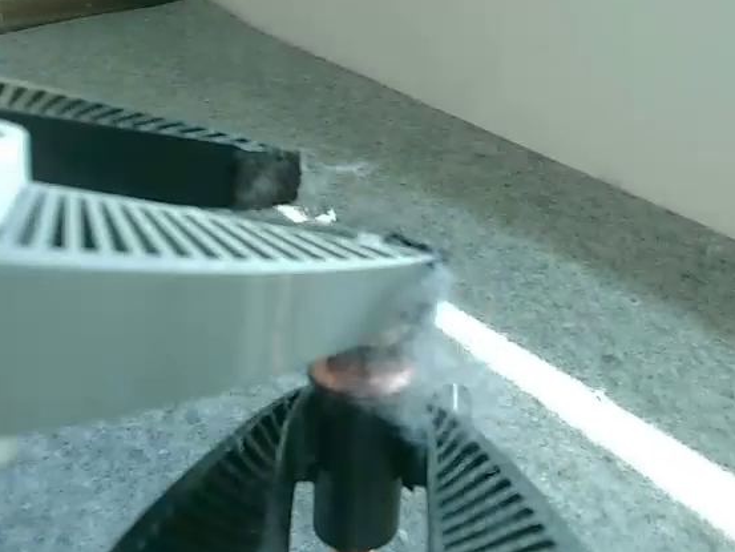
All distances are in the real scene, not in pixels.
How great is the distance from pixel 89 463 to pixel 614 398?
24.2 centimetres

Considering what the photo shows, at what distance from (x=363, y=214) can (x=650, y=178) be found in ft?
0.719

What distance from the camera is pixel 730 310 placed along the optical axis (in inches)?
13.98

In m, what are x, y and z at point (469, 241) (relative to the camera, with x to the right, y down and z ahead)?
(0.067, -0.023, 0.389)

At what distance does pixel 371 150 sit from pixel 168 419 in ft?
0.901

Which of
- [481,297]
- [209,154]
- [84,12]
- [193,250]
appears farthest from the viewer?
[84,12]

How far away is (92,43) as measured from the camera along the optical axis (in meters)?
0.585

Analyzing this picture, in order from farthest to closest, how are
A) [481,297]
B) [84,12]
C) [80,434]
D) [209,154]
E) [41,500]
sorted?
[84,12] → [481,297] → [80,434] → [41,500] → [209,154]

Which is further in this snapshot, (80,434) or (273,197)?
(80,434)

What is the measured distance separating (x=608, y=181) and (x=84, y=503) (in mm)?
408

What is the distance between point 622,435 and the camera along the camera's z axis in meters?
0.278

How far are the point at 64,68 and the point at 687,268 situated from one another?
0.525m

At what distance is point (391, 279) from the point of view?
91 mm

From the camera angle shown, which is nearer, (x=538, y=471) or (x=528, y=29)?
(x=538, y=471)

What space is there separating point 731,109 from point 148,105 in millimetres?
430

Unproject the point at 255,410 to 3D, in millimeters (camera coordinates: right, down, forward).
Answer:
(-50, 61, 272)

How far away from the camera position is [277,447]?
102 millimetres

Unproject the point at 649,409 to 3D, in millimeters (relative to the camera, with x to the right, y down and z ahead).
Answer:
(140, 66, 292)

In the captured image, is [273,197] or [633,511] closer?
[273,197]

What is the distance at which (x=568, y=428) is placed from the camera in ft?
0.914

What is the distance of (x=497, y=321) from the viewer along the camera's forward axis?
33.3cm

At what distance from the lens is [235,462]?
0.097 m

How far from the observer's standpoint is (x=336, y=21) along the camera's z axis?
22.83 inches
